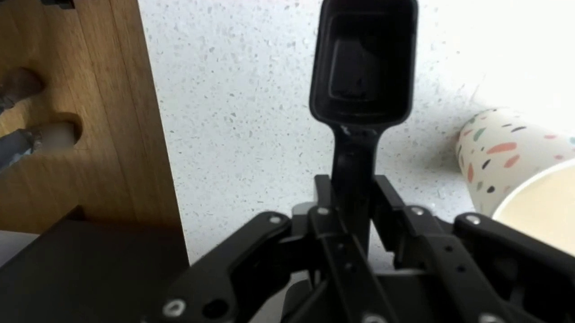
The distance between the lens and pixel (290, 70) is 10.2 in.
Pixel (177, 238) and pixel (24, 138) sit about 29.8 in from each other.
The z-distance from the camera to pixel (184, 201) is 13.3 in.
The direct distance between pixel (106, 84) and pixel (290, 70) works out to 52.9 in.
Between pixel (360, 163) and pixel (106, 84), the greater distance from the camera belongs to pixel (106, 84).
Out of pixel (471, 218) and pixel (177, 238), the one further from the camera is pixel (177, 238).
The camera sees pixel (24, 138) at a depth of 54.5 in.
